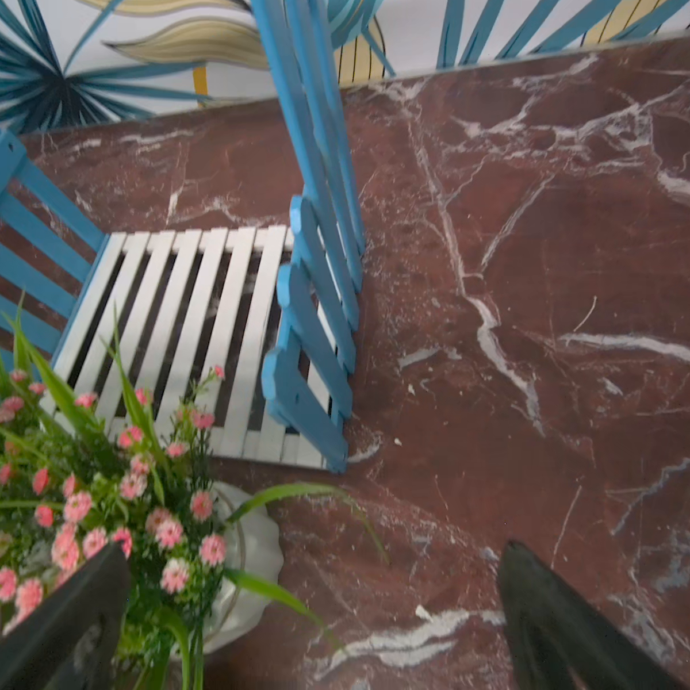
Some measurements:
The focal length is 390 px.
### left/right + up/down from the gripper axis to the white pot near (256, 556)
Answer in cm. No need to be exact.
4 to the left, 14 down

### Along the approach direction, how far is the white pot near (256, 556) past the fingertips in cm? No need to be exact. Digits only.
10

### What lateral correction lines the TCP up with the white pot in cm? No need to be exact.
4 to the left

